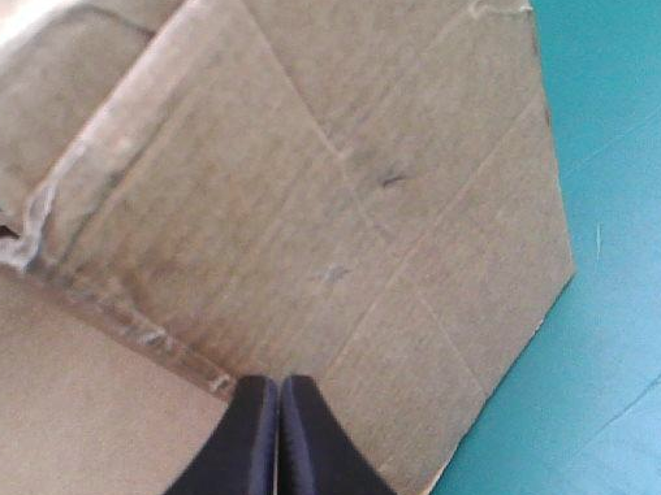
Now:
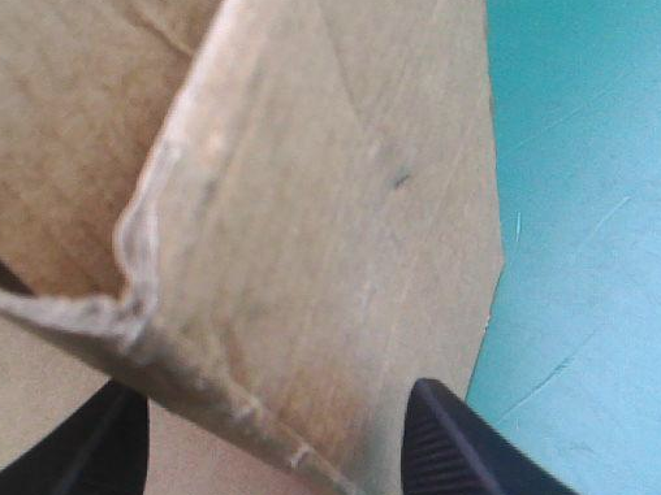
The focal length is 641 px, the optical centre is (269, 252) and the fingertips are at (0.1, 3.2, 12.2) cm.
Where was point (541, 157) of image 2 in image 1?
[617, 167]
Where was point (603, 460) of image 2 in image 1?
out of view
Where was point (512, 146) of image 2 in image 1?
[583, 157]
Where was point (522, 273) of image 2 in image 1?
[602, 285]
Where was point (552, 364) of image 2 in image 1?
[644, 381]
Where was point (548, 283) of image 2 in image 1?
[635, 297]
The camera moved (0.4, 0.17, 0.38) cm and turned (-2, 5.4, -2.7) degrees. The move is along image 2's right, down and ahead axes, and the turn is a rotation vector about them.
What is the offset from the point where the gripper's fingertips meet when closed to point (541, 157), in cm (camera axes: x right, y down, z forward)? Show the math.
Match in image 1: (617, 167)
Lens distortion: small
Corrected for the turn = (617, 167) rotated by (2, -5.4, 2.7) degrees = (548, 163)
Disparity in x = 548 - 541 = 7 px, too small to triangulate
Depth ≈ 24.5 cm
Right of the camera = (x - centre x) · depth / focal length = (541 - 269) · 24.5 / 641 = 10.4 cm
Down from the camera = (y - centre y) · depth / focal length = (157 - 252) · 24.5 / 641 = -3.6 cm
Offset = (right, down, depth) - fingertips = (10.4, -3.6, 24.5) - (0.1, 3.2, 12.2) = (10.3, -6.8, 12.3) cm
Between the fingers? no
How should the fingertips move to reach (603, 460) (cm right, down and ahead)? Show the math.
Match in image 1: out of view, so can't triangulate
Depth ≈ 19.3 cm
Right of the camera ≈ 9.9 cm
Down from the camera ≈ 6.2 cm
Offset = (right, down, depth) - fingertips = (9.9, 6.2, 19.3) - (0.1, 3.2, 12.2) = (9.8, 3.0, 7.1) cm
Between the fingers? no
